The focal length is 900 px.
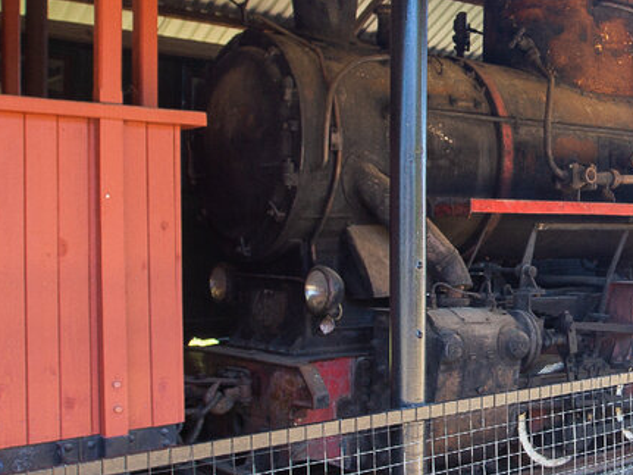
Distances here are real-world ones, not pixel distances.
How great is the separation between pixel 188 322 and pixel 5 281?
2538 mm

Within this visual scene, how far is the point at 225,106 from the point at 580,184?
6.80 feet

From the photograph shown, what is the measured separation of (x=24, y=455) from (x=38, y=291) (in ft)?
1.84

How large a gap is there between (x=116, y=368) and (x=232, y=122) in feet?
6.50

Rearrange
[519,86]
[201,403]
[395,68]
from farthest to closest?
[519,86] → [201,403] → [395,68]

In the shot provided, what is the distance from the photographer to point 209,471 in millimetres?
4727

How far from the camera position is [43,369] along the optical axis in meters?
3.36

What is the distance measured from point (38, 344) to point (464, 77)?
3028 millimetres

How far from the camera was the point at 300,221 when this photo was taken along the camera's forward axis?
15.3 ft

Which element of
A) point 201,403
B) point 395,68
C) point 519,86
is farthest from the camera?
point 519,86

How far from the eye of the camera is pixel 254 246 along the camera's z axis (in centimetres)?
496

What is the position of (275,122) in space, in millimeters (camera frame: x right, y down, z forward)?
(-183, -582, 4781)

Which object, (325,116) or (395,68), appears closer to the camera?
(395,68)

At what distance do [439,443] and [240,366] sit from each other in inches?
42.6

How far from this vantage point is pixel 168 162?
3607 mm

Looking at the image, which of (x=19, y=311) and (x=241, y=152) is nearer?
(x=19, y=311)

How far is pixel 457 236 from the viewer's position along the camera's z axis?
497 centimetres

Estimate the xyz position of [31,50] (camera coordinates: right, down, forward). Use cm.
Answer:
(-178, -121, 654)

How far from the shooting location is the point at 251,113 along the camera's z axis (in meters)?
4.96

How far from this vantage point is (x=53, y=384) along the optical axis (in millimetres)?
3382

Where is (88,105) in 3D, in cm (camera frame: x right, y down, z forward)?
(-76, -46, 342)

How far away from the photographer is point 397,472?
2933 mm
